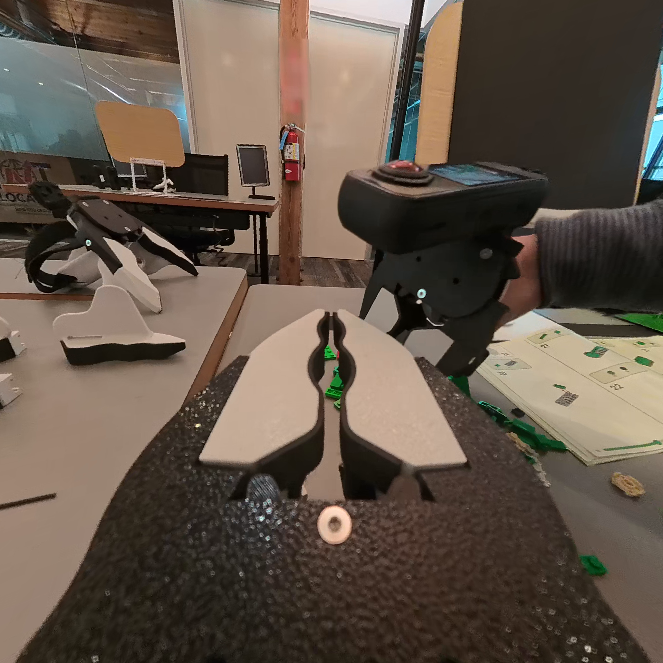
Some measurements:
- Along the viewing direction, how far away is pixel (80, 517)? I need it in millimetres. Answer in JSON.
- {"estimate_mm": 123}
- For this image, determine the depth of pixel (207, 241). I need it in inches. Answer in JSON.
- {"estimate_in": 79.5}
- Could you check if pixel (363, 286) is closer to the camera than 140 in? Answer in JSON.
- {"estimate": true}
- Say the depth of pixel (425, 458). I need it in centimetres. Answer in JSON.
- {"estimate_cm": 6.5}
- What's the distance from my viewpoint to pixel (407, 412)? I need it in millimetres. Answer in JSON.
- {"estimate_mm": 76}
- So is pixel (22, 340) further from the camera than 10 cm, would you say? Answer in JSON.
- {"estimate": true}
